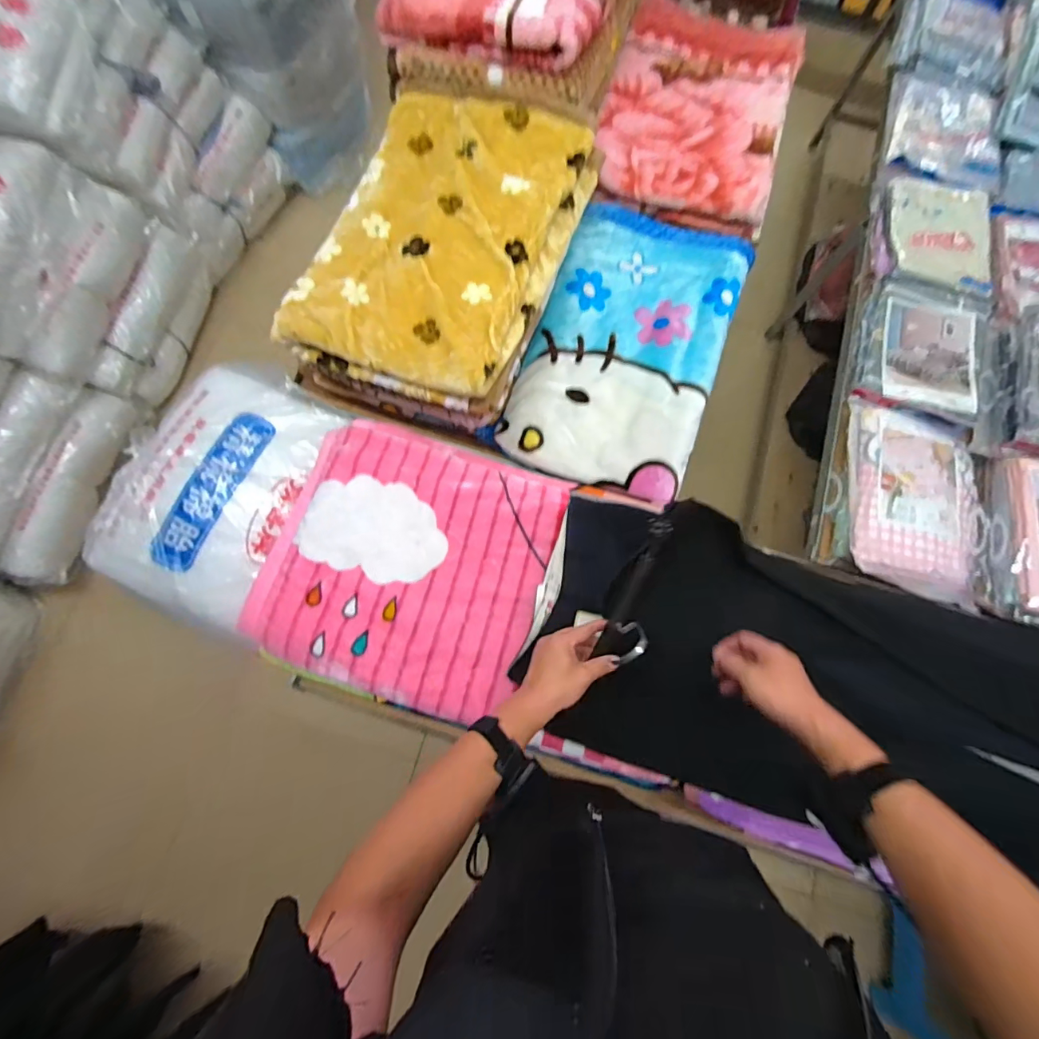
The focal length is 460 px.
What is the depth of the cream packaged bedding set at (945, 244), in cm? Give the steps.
Endpoints: (892, 178), (988, 296)
Physical size: about 37.2 cm
Size in the image = sqrt((988 - 892)^2 + (296 - 178)^2) = 152 px
Depth = focal length * physical size / size in the image = 460 * 37.2 / 152 = 112.6 cm
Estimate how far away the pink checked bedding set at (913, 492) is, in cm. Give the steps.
Endpoints: (850, 398), (972, 610)
Physical size: about 53.0 cm
Size in the image = sqrt((972 - 850)^2 + (610 - 398)^2) = 245 px
Depth = focal length * physical size / size in the image = 460 * 53.0 / 245 = 99.5 cm
